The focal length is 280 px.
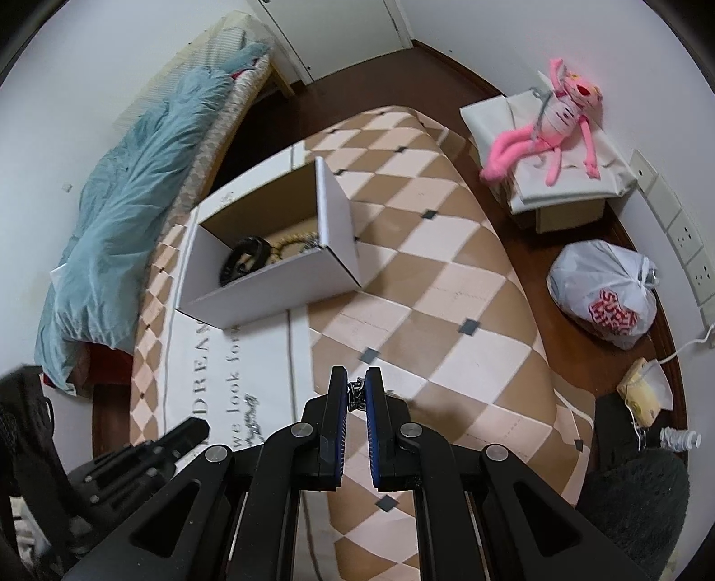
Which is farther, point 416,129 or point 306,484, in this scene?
point 416,129

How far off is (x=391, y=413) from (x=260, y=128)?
2.08m

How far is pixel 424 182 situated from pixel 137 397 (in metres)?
0.51

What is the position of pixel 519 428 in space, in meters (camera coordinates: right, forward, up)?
(0.107, 0.144, -0.089)

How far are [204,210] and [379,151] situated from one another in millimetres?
340

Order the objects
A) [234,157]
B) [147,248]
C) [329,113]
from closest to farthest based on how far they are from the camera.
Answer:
[147,248] < [329,113] < [234,157]

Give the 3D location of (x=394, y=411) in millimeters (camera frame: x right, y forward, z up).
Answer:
(12, 83, -39)

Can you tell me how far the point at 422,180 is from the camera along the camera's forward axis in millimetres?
279

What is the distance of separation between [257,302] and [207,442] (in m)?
0.17

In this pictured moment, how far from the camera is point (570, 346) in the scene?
49.1 cm

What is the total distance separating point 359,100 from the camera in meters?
1.32

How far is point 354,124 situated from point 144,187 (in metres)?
0.51

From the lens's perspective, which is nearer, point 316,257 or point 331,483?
point 331,483

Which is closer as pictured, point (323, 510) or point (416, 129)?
point (323, 510)

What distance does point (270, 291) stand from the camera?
0.765 ft

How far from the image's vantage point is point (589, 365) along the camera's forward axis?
452 millimetres

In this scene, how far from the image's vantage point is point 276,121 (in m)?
1.59

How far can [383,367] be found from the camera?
211mm

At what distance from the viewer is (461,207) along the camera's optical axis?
0.803 ft

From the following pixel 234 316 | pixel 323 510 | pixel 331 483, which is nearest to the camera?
pixel 331 483

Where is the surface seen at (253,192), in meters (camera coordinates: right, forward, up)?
(-0.111, 0.272, 0.106)

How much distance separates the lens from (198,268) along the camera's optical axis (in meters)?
0.28

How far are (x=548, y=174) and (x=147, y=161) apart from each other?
99.6 centimetres
